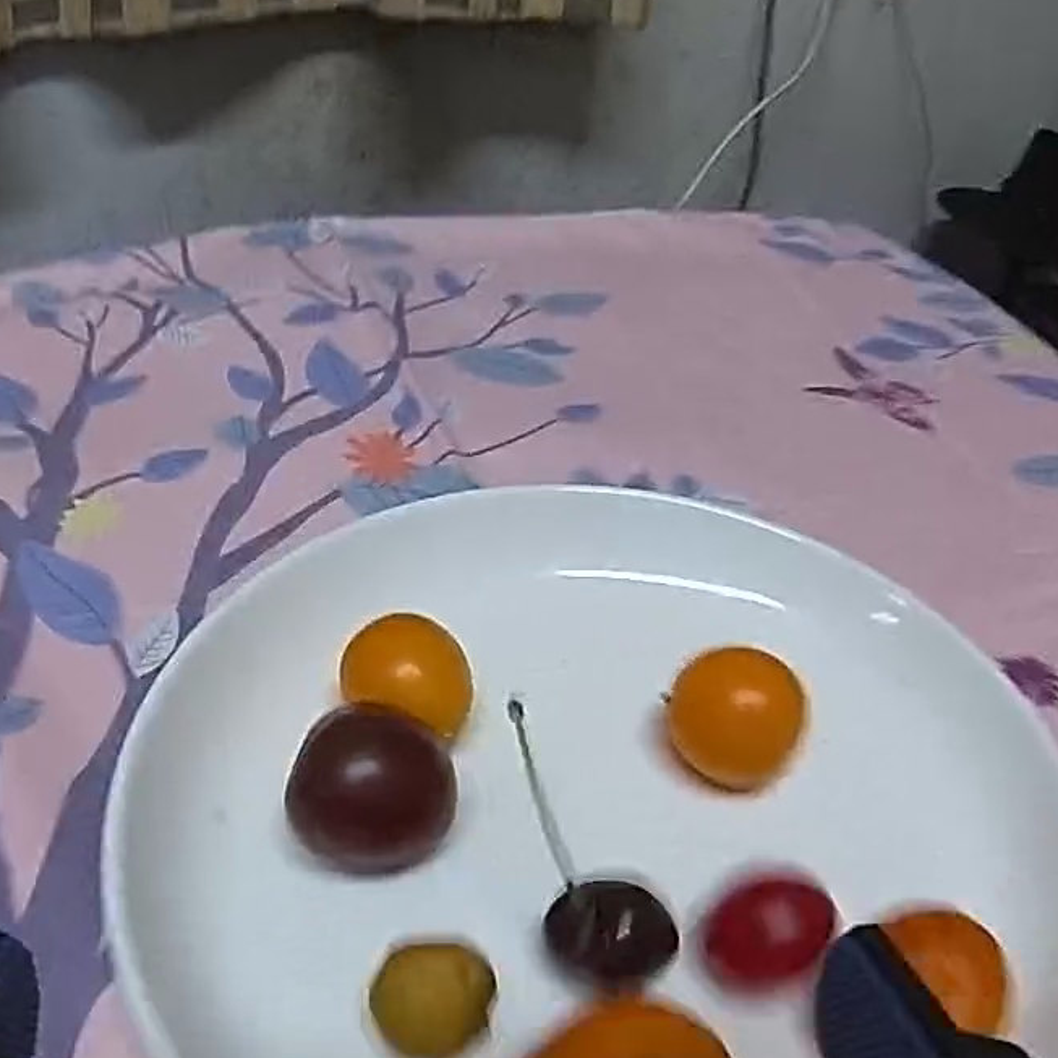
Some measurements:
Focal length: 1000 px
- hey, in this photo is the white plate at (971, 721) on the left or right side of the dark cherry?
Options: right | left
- right
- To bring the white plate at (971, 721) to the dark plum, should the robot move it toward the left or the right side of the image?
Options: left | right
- left
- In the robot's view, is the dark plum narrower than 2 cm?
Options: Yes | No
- No
